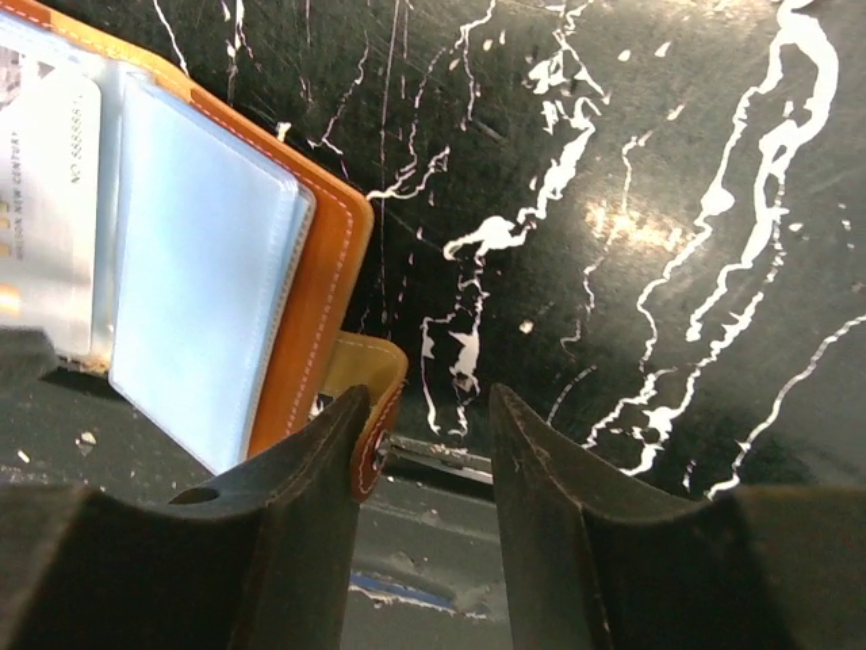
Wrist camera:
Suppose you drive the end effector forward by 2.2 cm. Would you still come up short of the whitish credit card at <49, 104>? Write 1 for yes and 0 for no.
1
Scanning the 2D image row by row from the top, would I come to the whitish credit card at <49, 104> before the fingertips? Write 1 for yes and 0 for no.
1.
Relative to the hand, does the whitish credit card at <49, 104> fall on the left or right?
Left.
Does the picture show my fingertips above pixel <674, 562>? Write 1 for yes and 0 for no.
1.
